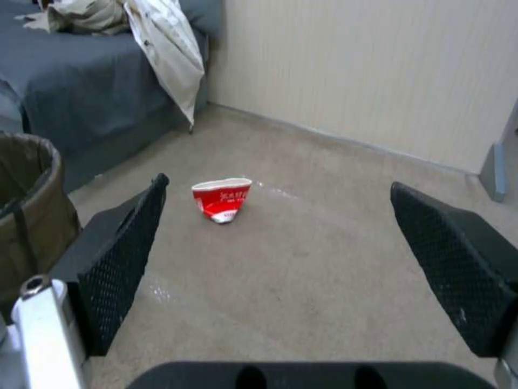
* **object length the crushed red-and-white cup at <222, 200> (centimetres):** 13.2
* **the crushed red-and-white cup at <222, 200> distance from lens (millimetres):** 723
